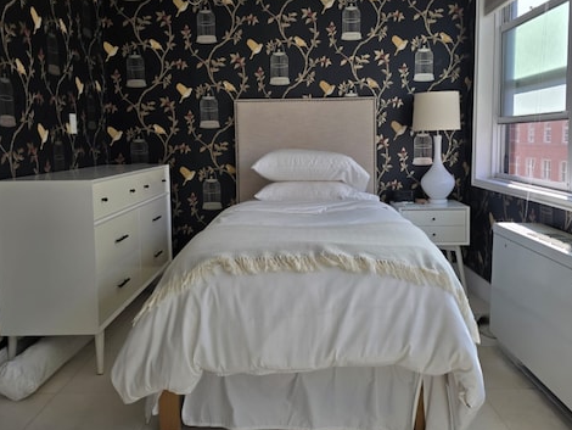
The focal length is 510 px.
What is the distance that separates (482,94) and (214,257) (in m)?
2.50

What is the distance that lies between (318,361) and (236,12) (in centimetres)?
279

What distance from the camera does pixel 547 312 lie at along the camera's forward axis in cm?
216

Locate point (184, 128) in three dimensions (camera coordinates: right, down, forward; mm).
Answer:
(-768, -655, 3862)

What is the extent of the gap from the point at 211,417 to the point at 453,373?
93 centimetres

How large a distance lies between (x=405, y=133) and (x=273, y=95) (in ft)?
3.39

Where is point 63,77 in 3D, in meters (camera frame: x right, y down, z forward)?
(-1.38, -0.85, 3.16)

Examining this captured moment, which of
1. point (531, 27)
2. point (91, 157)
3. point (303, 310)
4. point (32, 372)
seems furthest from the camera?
point (91, 157)

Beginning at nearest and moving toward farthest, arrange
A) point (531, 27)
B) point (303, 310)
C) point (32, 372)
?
1. point (303, 310)
2. point (32, 372)
3. point (531, 27)

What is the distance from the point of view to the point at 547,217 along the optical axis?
8.69 ft

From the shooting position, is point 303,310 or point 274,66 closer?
point 303,310

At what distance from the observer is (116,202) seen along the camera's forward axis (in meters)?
2.72

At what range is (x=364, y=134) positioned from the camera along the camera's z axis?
3778mm

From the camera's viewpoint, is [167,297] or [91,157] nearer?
[167,297]

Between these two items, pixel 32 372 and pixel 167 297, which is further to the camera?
pixel 32 372

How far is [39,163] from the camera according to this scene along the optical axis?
2.87m

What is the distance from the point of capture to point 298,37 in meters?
3.74

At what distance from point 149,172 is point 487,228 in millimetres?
2272

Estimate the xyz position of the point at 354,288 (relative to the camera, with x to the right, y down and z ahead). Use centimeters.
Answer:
(25, 26, 186)

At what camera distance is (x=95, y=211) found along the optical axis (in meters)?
2.46

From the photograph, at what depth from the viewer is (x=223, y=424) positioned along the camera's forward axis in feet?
6.66

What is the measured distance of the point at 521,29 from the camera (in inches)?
124

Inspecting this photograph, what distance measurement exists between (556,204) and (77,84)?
2931 mm
